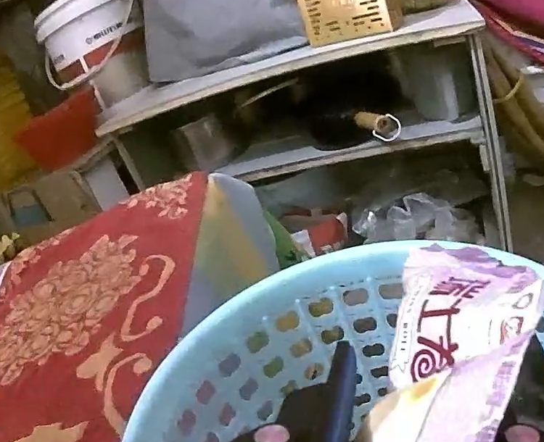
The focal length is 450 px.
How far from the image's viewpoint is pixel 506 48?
0.907 metres

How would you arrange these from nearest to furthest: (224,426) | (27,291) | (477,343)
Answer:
(477,343) < (224,426) < (27,291)

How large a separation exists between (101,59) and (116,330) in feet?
2.908

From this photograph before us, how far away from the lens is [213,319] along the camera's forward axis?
26.1 centimetres

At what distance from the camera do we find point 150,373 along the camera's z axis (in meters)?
0.269

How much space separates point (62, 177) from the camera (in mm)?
849

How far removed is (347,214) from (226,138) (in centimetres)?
32.3

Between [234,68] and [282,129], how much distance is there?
22.1 centimetres

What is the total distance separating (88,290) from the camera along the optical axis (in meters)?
0.420

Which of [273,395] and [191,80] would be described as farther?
[191,80]

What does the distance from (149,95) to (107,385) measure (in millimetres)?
856

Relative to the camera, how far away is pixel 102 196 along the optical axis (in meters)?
0.864

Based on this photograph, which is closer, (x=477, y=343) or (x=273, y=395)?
(x=477, y=343)

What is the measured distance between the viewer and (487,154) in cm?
68.6

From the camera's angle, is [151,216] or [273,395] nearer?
[273,395]

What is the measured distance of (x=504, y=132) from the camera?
92.2 cm

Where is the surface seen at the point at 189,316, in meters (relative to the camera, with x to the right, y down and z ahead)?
(-0.065, 0.070, 0.332)

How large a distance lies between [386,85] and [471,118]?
0.208 m

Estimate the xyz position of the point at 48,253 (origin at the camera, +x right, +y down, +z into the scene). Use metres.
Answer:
(-0.308, 0.040, 0.551)

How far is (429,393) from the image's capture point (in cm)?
8.3

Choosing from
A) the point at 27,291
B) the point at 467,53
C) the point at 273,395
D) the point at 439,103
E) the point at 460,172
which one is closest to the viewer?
the point at 273,395

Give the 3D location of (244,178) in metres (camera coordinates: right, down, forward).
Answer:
(-0.057, -0.086, 0.920)

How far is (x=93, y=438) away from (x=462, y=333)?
245mm
